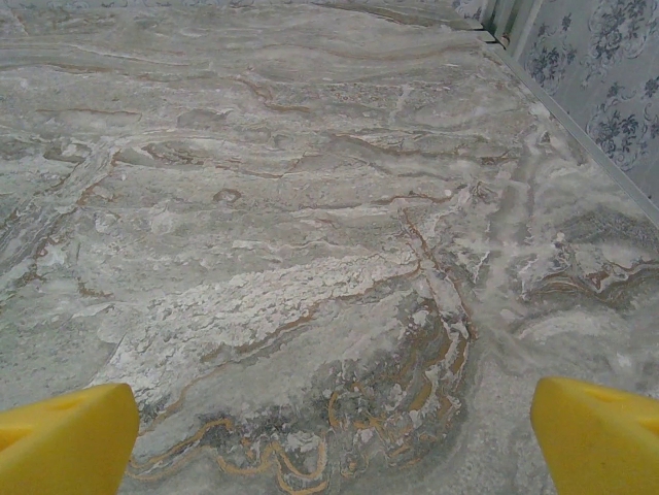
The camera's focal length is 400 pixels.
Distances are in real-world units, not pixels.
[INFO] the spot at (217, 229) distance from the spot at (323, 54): 20.3 centimetres.
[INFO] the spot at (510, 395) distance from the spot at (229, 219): 15.3 centimetres.
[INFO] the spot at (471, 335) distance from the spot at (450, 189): 9.4 centimetres.
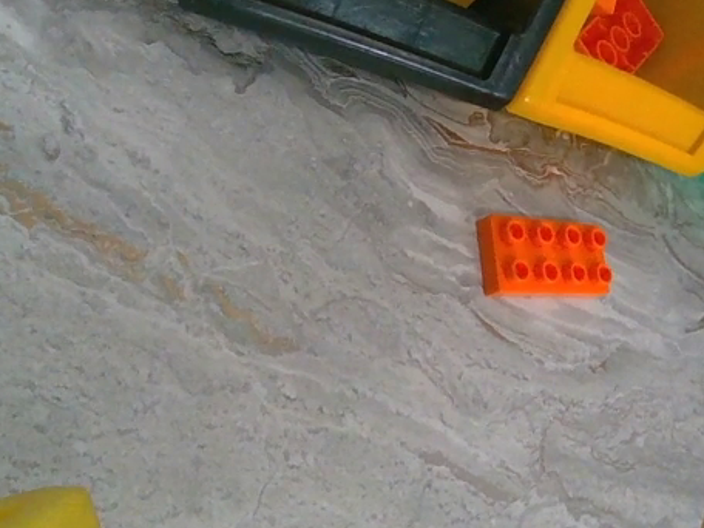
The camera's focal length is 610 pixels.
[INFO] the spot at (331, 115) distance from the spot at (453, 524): 15.4 centimetres.
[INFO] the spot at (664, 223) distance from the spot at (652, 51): 8.5 centimetres.
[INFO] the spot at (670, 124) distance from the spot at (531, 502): 17.1 centimetres.
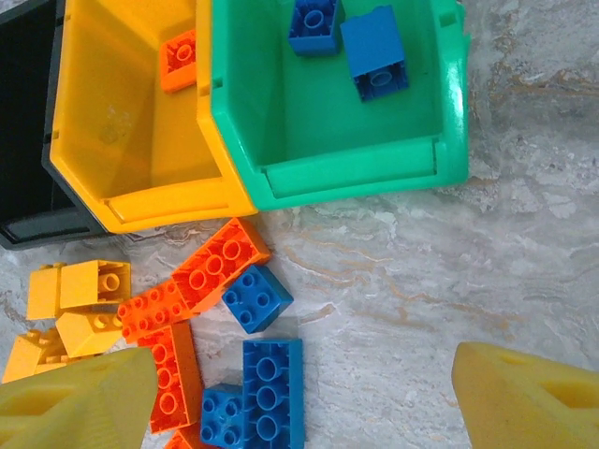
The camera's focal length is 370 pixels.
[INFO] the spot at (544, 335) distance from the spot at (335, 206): 13.5 centimetres.
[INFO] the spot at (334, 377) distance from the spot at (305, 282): 6.0 centimetres.
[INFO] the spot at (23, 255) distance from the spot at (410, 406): 36.4 centimetres.
